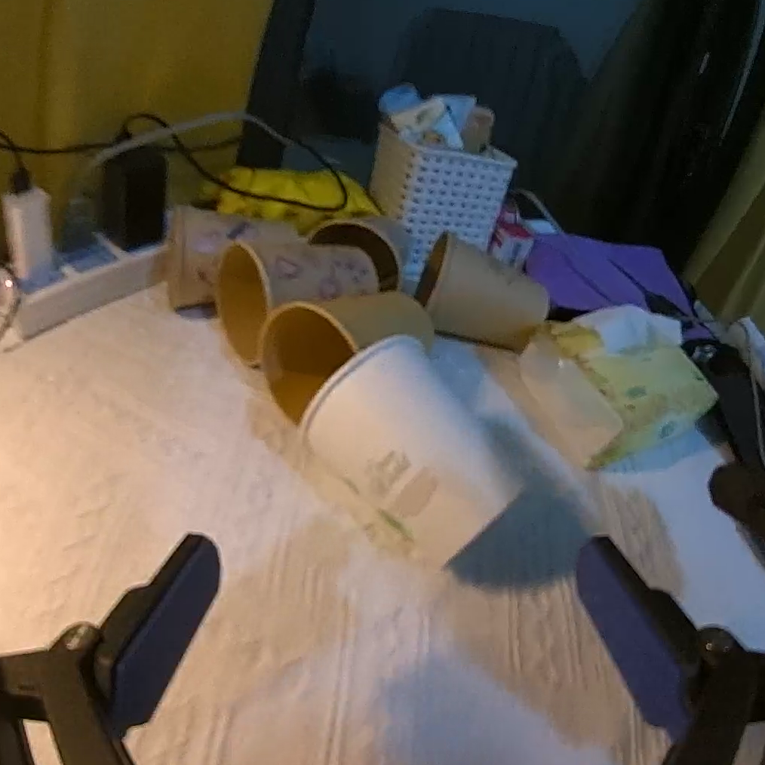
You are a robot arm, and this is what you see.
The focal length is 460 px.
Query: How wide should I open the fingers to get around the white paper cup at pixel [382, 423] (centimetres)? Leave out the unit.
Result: 5.6
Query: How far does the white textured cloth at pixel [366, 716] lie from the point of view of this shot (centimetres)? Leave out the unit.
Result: 14.9
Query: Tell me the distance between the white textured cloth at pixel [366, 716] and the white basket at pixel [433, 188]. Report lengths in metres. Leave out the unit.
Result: 0.357
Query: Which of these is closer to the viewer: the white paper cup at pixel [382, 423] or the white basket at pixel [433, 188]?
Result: white paper cup
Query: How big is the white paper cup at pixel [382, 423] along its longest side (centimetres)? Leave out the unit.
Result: 8.5
